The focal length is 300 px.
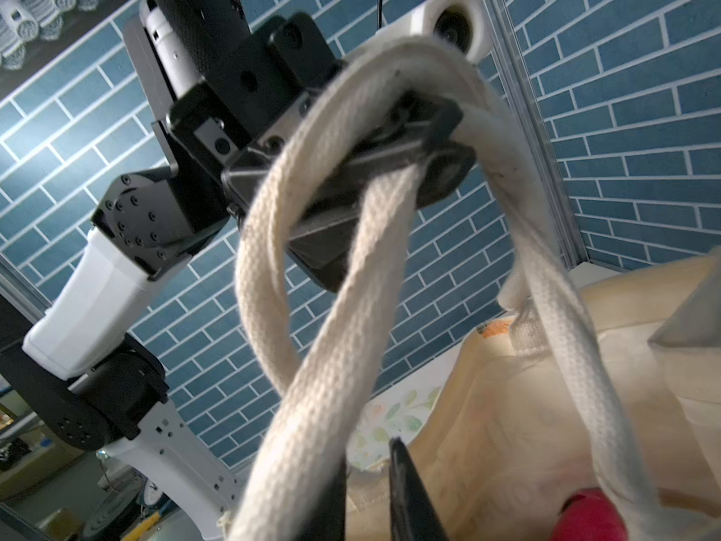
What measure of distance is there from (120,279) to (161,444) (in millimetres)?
217

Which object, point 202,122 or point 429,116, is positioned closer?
point 429,116

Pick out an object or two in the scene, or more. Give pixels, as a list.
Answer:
- white strap handles [344,336]

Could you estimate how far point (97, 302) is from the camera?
0.26 m

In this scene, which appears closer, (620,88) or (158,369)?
(158,369)

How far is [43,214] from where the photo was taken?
58.4 centimetres

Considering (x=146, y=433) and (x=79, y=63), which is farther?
(x=79, y=63)

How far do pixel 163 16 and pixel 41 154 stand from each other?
0.64m

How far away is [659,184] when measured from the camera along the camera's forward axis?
1.547 feet

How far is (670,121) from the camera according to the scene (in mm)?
417

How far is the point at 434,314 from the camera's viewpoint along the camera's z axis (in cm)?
73.1

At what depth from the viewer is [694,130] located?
15.58 inches

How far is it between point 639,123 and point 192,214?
0.60m

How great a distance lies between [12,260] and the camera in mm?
597

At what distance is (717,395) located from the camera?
9.6 centimetres

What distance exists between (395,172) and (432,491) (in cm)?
21.9

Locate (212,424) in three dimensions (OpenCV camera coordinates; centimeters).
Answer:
(-35.8, 34.9, 72.3)

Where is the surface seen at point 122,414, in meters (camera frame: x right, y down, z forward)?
(-0.258, 0.146, 0.325)
